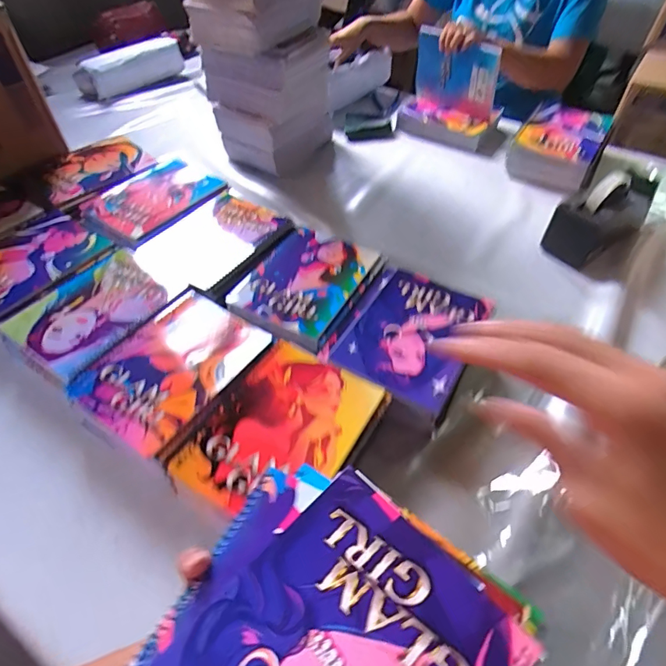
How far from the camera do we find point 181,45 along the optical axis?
1149 millimetres

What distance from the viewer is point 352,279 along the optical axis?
25.28 inches

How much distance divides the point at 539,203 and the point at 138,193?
717mm

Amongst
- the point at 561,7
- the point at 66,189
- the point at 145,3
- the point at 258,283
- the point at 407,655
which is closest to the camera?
the point at 407,655

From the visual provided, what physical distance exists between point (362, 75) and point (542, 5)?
1.322 ft

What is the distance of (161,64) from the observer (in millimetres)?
1114

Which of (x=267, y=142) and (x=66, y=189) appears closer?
(x=66, y=189)

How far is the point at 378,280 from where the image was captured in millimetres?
635

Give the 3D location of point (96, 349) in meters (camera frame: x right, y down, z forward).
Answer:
(-0.293, 0.020, 0.548)

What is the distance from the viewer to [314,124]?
916 mm

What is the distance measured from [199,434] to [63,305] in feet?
0.935

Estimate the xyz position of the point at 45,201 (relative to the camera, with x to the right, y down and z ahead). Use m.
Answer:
(-0.474, -0.218, 0.729)

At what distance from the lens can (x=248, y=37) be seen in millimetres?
723

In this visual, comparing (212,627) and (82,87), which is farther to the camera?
(82,87)

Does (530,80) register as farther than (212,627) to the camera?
Yes

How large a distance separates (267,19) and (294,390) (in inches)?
23.72

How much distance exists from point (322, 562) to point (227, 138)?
0.844 m

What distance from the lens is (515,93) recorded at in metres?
1.068

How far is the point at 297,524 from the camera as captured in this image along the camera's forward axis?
29.8cm

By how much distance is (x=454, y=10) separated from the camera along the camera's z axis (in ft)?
3.473

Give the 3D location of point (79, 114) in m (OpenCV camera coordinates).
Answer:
(-0.586, -0.506, 1.023)

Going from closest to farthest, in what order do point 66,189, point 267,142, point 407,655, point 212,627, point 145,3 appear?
point 407,655, point 212,627, point 66,189, point 267,142, point 145,3

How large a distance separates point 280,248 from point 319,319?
0.515 feet
